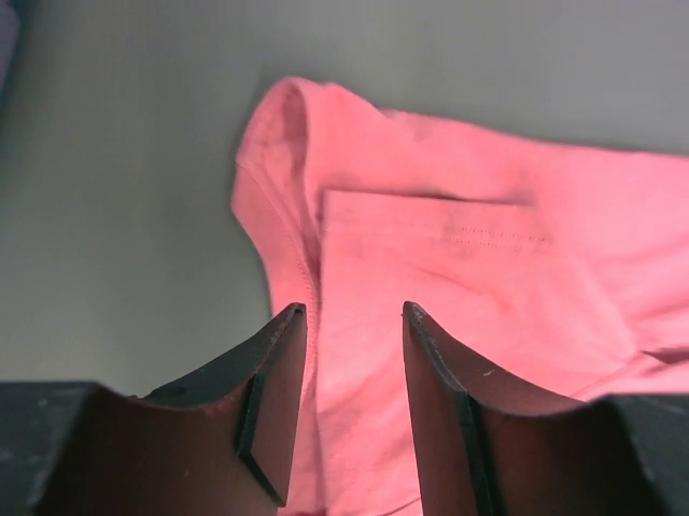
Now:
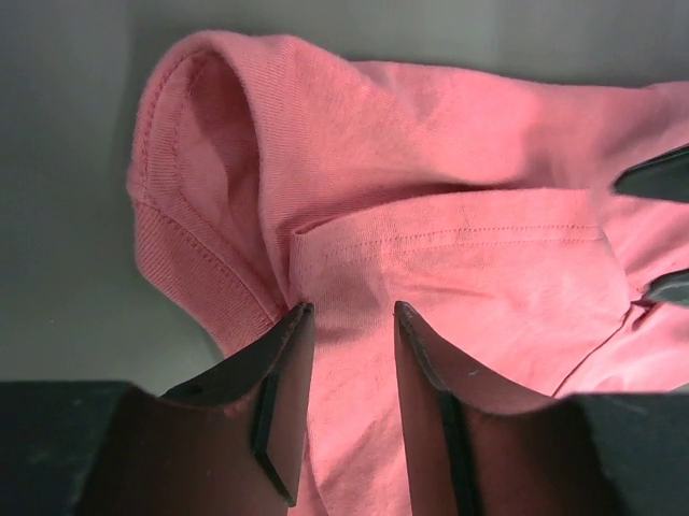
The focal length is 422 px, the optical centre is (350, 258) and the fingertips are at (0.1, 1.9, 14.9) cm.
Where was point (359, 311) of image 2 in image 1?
[366, 271]
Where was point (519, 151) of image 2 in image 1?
[499, 181]
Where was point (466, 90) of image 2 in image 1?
[454, 131]
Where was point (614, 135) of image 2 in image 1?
[577, 180]
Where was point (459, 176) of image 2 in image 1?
[451, 191]
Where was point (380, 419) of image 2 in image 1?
[379, 374]
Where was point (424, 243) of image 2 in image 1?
[418, 232]
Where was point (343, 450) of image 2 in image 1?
[345, 391]
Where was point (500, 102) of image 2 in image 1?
[481, 144]
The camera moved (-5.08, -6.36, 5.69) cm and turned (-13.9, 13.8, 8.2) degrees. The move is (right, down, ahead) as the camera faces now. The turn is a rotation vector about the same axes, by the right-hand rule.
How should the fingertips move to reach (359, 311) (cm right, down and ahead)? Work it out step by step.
In image 1: (366, 271)
Lens distortion: small
Corrected for the turn = (366, 271) rotated by (13.9, -13.8, -8.2) degrees = (256, 171)
Disparity in y = 171 − 311 = -140 px
Pixels from centre = 171 − 258 = -87 px
Depth = (focal length × move down − pixels from centre × move ahead) ÷ disparity = (422 × (-6.36) − (-87) × 5.69) ÷ (-140) = (-2683.92 − (-495.03)) ÷ (-140) = -2188.89 ÷ (-140) = 15.6 cm
Right of the camera = (x − centre x) × depth ÷ focal length = (359 − 350) × 15.6 ÷ 422 = 0.3 cm
Down from the camera = (y − centre y) × depth ÷ focal length = (311 − 258) × 15.6 ÷ 422 = 2.0 cm
Offset = (right, down, depth) − fingertips = (0.3, 2.0, 15.6) − (0.1, 1.9, 14.9) = (0.2, 0.1, 0.7) cm
Between the fingers? yes
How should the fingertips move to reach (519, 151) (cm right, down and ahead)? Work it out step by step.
In image 1: (499, 181)
Lens distortion: small
Corrected for the turn = (499, 181) rotated by (13.9, -13.8, -8.2) degrees = (379, 61)
Disparity in x = 379 − 519 = -140 px
Pixels from centre = 379 − 350 = 29 px
Depth = (focal length × move right − pixels from centre × move ahead) ÷ disparity = (422 × (-5.08) − 29 × 5.69) ÷ (-140) = (-2143.76 − 165.01) ÷ (-140) = -2308.77 ÷ (-140) = 16.5 cm
Right of the camera = (x − centre x) × depth ÷ focal length = (519 − 350) × 16.5 ÷ 422 = 6.6 cm
Down from the camera = (y − centre y) × depth ÷ focal length = (151 − 258) × 16.5 ÷ 422 = -4.2 cm
Offset = (right, down, depth) − fingertips = (6.6, -4.2, 16.5) − (0.1, 1.9, 14.9) = (6.5, -6.1, 1.6) cm
Between the fingers? no
